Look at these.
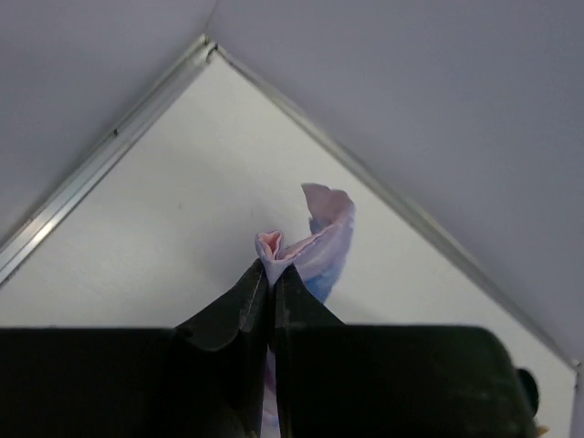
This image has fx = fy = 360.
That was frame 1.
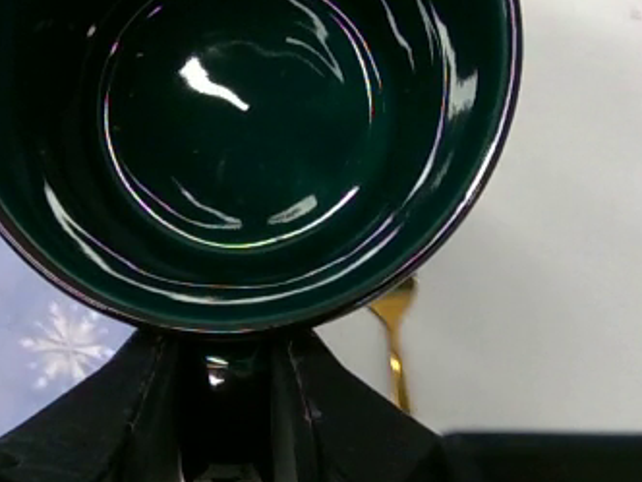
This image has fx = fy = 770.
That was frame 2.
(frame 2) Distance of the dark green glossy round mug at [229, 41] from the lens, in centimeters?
The depth is 16.2 centimetres.
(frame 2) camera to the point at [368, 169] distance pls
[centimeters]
Somewhere near 16.1 centimetres.
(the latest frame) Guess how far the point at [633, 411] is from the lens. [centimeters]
I'd say 30.0 centimetres.
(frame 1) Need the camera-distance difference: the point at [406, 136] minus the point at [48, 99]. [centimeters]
Around 26.8 centimetres, I think.
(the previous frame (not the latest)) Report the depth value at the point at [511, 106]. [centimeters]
I'd estimate 45.1 centimetres.
